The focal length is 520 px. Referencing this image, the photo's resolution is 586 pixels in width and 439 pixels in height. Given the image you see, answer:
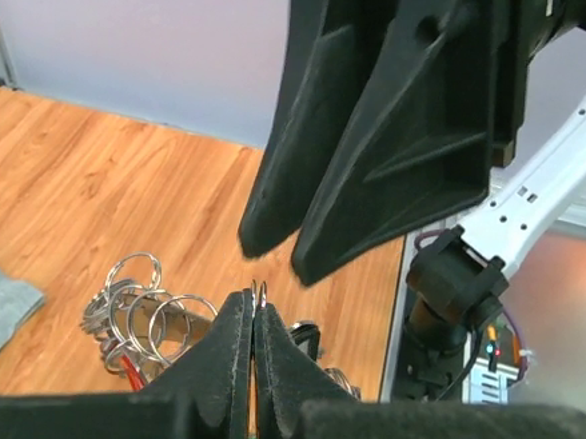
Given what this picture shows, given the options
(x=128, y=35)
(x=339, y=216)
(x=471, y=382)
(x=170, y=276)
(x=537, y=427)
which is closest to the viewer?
(x=537, y=427)

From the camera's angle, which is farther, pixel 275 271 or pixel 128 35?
pixel 128 35

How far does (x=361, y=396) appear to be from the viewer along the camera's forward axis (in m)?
0.539

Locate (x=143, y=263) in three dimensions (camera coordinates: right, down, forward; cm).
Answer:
(-18.4, 5.4, 62.7)

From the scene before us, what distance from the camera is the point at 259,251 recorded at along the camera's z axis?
0.573 feet

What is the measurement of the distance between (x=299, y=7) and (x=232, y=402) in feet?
0.487

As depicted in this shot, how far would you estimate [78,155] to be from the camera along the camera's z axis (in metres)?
0.749

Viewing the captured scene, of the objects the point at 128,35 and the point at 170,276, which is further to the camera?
the point at 128,35

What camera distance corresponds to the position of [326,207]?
156mm

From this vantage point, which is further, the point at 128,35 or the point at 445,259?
the point at 128,35

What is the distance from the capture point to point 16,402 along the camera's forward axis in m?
0.033

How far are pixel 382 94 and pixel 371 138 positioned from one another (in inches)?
0.54

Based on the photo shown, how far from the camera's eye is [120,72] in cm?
84.1

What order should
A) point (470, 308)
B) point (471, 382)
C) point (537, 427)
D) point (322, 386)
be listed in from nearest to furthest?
1. point (537, 427)
2. point (322, 386)
3. point (470, 308)
4. point (471, 382)

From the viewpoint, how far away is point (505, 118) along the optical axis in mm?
190

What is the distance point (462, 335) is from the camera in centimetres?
55.4

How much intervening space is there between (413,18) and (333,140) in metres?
0.050

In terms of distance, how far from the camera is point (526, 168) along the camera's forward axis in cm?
49.4

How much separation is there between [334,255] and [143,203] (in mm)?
578

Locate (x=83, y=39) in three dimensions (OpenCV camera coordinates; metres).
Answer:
(-0.332, -0.285, 0.813)

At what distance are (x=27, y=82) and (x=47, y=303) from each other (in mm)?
508

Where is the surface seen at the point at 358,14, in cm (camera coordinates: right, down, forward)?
(2.3, -7.2, 18.8)

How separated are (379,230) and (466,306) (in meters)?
0.339
